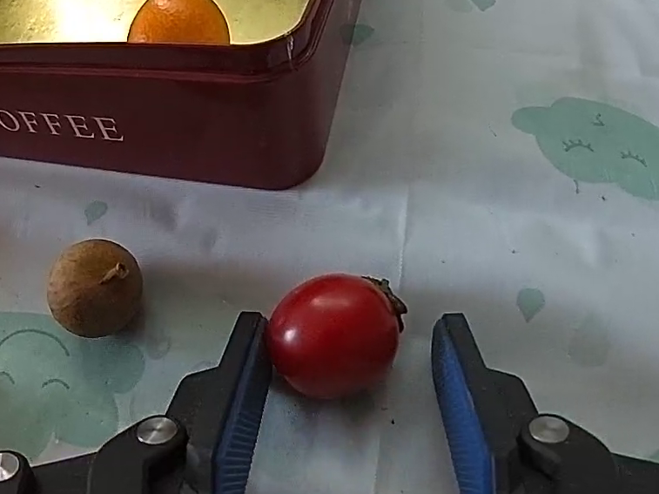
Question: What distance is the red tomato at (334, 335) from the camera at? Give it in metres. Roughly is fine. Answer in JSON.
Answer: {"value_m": 0.11}

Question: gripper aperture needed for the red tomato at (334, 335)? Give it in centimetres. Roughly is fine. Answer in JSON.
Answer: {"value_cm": 3}

